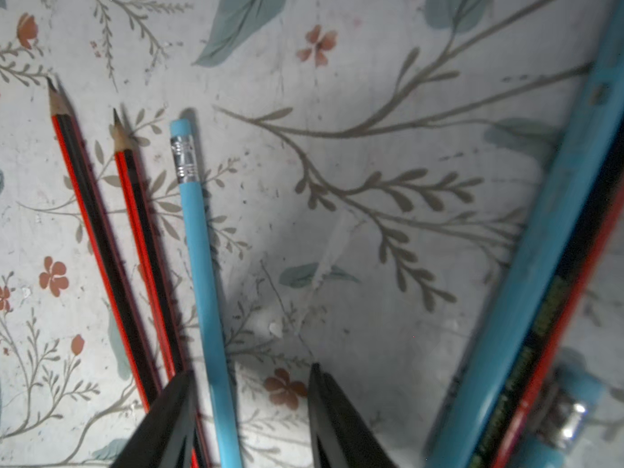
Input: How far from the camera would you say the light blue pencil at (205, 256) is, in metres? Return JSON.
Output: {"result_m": 0.098}
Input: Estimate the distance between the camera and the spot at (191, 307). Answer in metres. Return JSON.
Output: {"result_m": 0.105}
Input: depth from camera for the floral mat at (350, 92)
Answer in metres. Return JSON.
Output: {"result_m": 0.088}
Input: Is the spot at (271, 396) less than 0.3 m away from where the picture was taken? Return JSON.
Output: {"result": true}
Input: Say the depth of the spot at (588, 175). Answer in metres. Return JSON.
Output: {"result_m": 0.081}
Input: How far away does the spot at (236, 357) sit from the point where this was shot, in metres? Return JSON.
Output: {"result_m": 0.106}
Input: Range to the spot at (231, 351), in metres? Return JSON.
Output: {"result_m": 0.106}
